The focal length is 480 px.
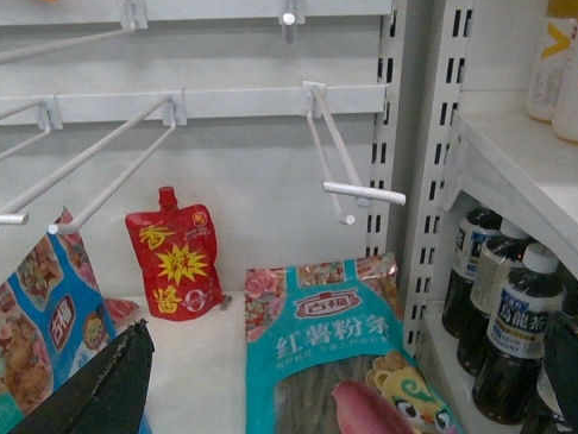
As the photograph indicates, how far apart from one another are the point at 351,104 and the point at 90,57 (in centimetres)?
27.4

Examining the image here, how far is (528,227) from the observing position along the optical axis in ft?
1.22

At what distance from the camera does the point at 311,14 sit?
46.9 centimetres

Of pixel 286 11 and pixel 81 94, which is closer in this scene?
pixel 286 11

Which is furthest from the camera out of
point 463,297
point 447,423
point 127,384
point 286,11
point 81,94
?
point 463,297

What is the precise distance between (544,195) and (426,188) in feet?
0.81

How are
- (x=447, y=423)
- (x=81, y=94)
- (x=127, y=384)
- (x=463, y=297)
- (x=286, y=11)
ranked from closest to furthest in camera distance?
(x=127, y=384), (x=447, y=423), (x=286, y=11), (x=81, y=94), (x=463, y=297)

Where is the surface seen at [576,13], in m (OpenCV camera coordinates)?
(0.259, -0.184, 0.428)

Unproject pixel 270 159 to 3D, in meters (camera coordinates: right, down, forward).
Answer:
(-0.022, -0.067, 0.571)

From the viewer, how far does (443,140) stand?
56.8 cm

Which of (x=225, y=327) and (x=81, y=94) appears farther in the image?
(x=225, y=327)

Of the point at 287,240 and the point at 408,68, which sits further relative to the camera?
the point at 287,240

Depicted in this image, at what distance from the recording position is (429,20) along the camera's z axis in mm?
532

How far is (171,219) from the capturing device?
0.55 metres

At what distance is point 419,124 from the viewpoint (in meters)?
0.59

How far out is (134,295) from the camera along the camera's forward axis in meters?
0.63

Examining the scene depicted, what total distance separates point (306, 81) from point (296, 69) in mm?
25

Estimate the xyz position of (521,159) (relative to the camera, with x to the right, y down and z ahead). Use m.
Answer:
(0.201, -0.049, 0.409)

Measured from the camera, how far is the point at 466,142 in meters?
0.51

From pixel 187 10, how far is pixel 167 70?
70 mm

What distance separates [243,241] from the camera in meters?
0.62

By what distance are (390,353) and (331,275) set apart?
174 millimetres

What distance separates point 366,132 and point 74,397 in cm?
52.1
